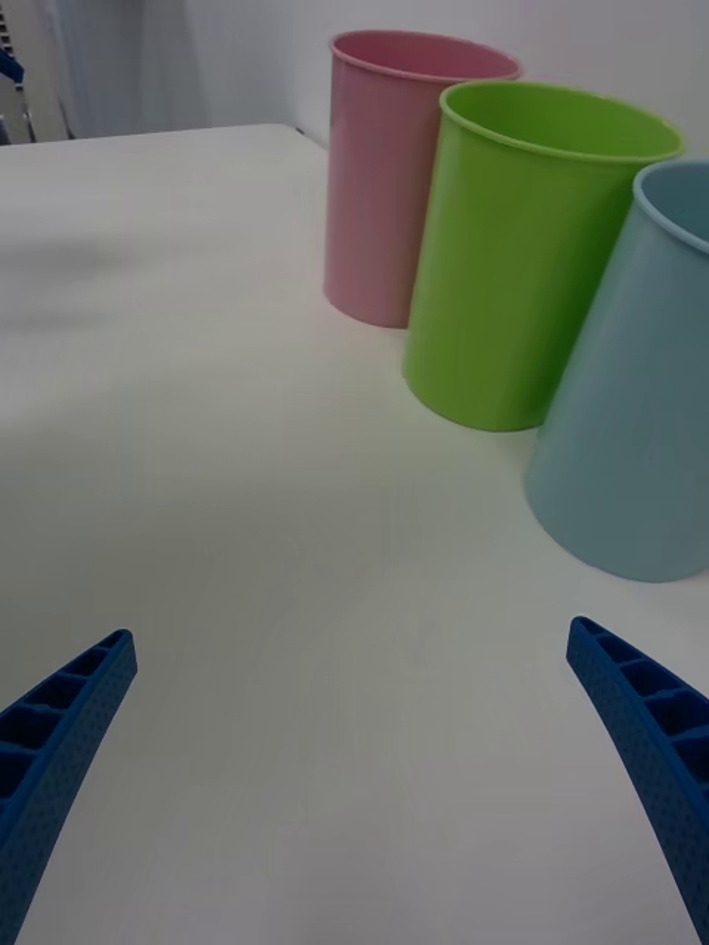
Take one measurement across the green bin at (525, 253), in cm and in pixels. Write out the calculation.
Physical size ≈ 26.4 cm
Edge pixels: (518, 429), (566, 87)
Apparent size = √((566 - 518)² + (429 - 87)²) = 345 px
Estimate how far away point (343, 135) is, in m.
0.490
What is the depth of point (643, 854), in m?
0.284
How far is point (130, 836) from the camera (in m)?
0.271
